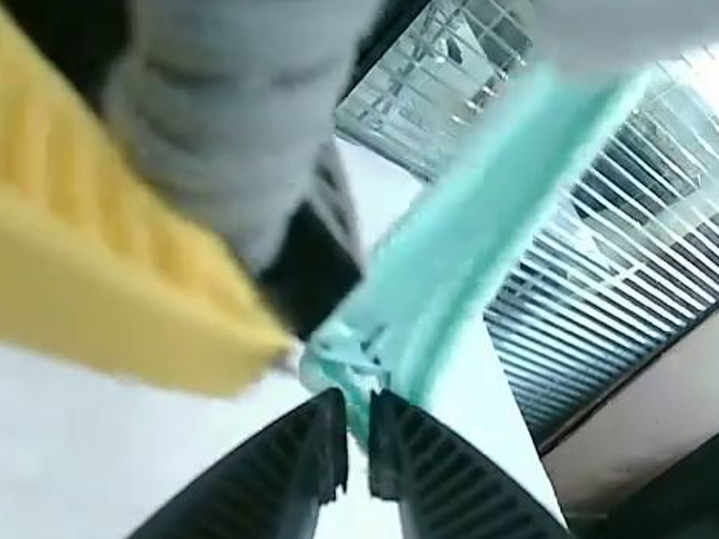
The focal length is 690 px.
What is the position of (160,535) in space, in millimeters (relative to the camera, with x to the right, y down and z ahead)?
(-26, 35, 93)

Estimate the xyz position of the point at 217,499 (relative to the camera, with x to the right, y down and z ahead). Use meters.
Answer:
(-0.021, 0.033, 0.101)

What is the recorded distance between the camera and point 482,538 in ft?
0.30

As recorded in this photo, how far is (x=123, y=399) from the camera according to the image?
27.0cm

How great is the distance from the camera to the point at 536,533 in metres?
0.09

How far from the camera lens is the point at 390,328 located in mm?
152

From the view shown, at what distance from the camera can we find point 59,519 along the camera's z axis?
235 mm

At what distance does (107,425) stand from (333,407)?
0.16 metres

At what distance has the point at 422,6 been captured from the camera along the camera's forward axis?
634mm

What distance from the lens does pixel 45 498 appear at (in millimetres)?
236

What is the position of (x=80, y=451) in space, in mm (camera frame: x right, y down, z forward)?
(-99, 65, 251)

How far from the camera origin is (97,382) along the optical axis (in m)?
0.27

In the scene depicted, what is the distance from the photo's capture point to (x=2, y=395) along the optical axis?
0.810 feet
